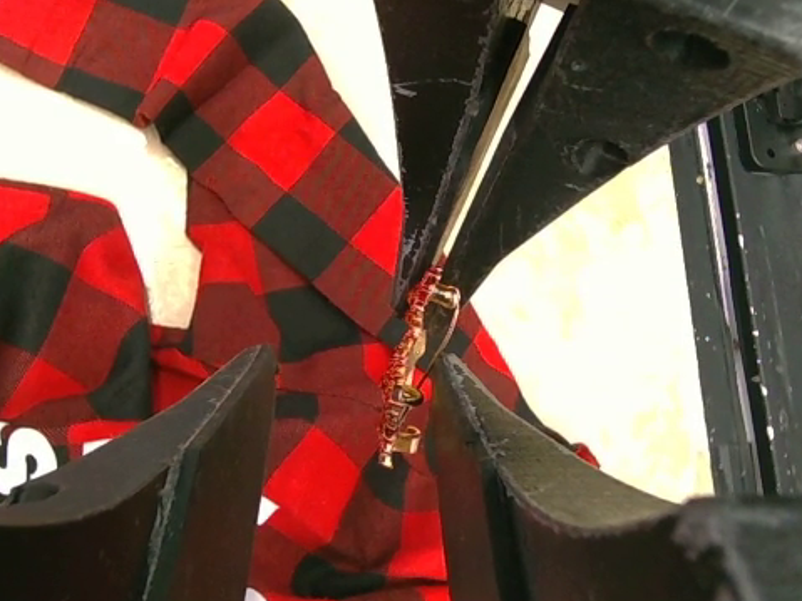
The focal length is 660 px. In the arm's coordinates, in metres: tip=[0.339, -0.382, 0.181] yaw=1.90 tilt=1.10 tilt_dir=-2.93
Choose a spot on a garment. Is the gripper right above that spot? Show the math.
Garment: pixel (0, 339)
Spot straight below the gripper: (289, 390)
Offset right in the image ≈ -0.114 m
Offset up in the image ≈ 0.018 m
Image right, in the arm's axes = (cos(yaw), sin(yaw)) = (cos(1.90), sin(1.90)) = (-0.323, 0.946)
Image up, in the arm's axes = (-sin(yaw), cos(yaw)) = (-0.946, -0.323)
Move = offset right * image right + offset up * image up = -0.114 * (-0.323, 0.946) + 0.018 * (-0.946, -0.323) = (0.020, -0.114) m
New position = tip + move = (0.339, -0.382) + (0.020, -0.114) = (0.359, -0.496) m
Distance to move = sqrt(0.020^2 + (-0.114)^2) = 0.116 m
Lined up (within 0.02 m)? 0.116 >= 0.02, so no
